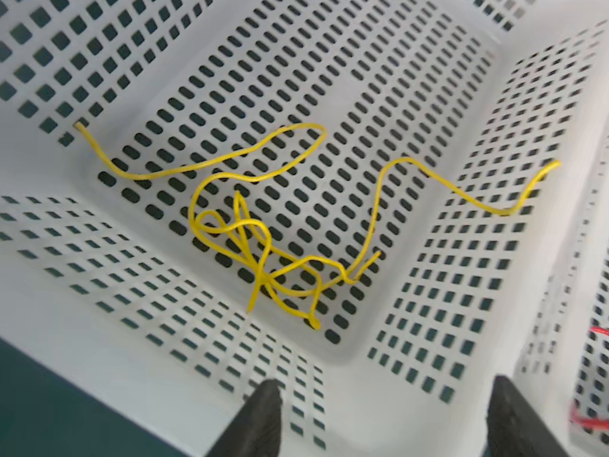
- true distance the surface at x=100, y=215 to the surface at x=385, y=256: 6.5 inches
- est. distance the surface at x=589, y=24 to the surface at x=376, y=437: 10.5 inches
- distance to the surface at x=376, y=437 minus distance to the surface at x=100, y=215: -2.4 inches
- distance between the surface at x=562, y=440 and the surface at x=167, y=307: 6.9 inches
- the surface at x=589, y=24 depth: 8.7 inches
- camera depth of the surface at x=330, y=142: 10.5 inches
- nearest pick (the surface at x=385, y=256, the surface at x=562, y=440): The surface at x=562, y=440
